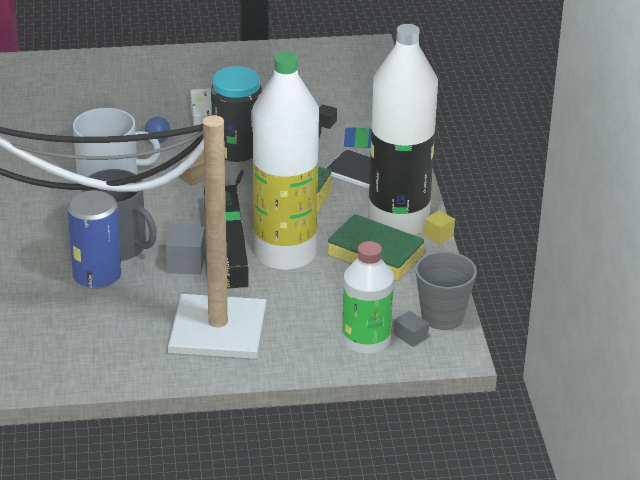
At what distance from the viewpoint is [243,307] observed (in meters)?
2.368

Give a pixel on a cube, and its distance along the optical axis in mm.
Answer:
(185, 250), 2426 mm

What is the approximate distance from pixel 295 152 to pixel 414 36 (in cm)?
22.2

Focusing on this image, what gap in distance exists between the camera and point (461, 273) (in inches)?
93.29

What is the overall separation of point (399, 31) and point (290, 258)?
1.134 ft

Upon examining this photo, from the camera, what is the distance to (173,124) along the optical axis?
108.55 inches

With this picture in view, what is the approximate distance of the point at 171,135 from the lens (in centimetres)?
217.3

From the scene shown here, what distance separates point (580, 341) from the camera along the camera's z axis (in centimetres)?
303.8

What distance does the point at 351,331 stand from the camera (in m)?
2.307

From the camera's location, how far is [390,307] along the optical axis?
7.535 ft

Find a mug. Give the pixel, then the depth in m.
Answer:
(108, 126), 2.654 m

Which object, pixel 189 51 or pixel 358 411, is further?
pixel 358 411

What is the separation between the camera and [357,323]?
2293mm

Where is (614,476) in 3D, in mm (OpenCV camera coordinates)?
(474, 381, 2871)

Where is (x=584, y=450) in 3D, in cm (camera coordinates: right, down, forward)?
(45.3, 36.1, 305.5)

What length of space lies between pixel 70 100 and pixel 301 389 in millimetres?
776

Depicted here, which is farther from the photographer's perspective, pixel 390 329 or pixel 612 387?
pixel 612 387

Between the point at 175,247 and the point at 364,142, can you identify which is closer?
the point at 175,247

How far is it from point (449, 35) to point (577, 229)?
65.54 inches
